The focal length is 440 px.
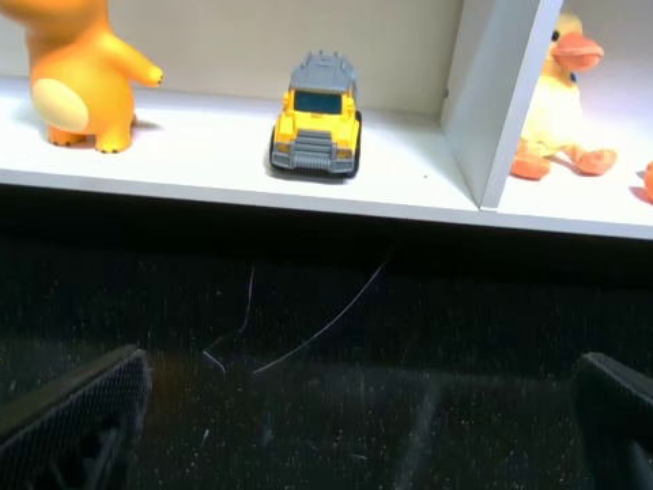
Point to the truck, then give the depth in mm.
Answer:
[314,116], 297 mm

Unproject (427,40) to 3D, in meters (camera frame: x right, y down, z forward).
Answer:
(0.097, -0.195, 0.416)

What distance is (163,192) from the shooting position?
300 millimetres

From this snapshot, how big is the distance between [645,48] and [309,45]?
29.5 centimetres

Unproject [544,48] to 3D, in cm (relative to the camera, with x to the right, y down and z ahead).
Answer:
(12.2, -11.0, 24.2)

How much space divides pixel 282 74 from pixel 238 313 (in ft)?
0.812

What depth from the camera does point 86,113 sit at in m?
0.302

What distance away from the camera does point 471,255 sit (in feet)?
1.361

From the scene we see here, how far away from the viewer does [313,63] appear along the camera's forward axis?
32.3 cm

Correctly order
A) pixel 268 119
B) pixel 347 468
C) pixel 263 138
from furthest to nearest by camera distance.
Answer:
pixel 268 119 > pixel 263 138 > pixel 347 468

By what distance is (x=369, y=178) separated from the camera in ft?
1.052

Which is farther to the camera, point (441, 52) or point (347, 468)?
point (441, 52)

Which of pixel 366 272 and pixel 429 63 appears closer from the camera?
pixel 366 272

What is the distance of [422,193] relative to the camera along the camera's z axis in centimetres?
30.8

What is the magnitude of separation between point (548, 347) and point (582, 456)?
86 mm

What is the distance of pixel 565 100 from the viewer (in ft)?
1.110

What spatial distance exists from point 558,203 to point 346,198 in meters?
0.151

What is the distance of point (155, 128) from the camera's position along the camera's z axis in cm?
37.2
